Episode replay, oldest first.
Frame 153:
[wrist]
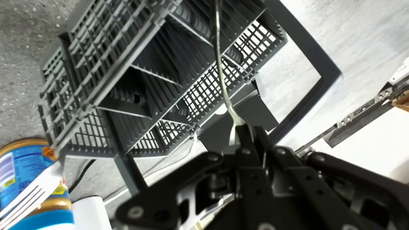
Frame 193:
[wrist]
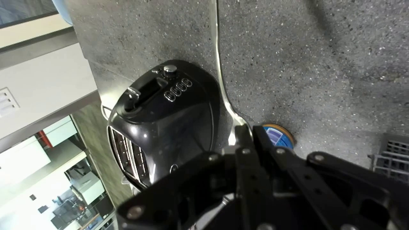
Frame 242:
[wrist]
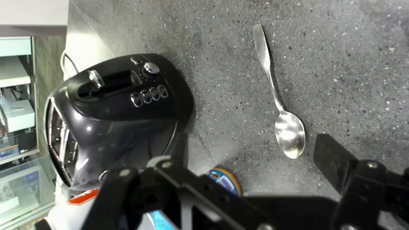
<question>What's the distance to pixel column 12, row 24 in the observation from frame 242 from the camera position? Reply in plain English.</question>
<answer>Roughly 1583 millimetres.</answer>
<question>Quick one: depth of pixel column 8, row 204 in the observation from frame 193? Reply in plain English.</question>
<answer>About 3920 millimetres from the camera.</answer>
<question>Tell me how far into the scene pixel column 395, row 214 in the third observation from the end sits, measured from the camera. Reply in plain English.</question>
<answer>The depth is 91 millimetres.</answer>
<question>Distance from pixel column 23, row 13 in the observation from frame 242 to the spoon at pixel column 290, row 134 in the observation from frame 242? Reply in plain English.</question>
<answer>I'd say 1996 millimetres.</answer>
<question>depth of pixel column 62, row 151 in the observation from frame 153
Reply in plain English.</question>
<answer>Pixel column 62, row 151 in the observation from frame 153 sits about 205 millimetres away.</answer>
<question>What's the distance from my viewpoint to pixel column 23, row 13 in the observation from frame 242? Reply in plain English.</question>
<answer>That's 1586 millimetres.</answer>
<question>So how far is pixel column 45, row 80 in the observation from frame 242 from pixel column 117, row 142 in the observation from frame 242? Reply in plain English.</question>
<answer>About 4733 millimetres.</answer>
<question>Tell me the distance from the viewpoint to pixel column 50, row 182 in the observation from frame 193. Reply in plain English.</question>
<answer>Close to 4490 millimetres.</answer>
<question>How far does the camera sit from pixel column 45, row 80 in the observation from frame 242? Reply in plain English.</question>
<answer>Close to 4164 millimetres.</answer>
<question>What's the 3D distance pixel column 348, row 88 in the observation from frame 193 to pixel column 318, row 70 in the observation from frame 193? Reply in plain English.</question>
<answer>Roughly 44 millimetres.</answer>
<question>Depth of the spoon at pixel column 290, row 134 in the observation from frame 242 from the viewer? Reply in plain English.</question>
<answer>I'd estimate 294 millimetres.</answer>
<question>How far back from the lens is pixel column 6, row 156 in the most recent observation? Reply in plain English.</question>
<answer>It's 4475 millimetres away.</answer>
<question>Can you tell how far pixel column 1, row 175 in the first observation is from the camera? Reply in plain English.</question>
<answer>Depth: 302 millimetres.</answer>
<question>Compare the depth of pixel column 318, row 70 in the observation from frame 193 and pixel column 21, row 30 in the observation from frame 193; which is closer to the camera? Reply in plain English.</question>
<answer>Should be pixel column 318, row 70 in the observation from frame 193.</answer>
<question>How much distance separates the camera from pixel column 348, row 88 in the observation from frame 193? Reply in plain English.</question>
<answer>312 millimetres from the camera.</answer>
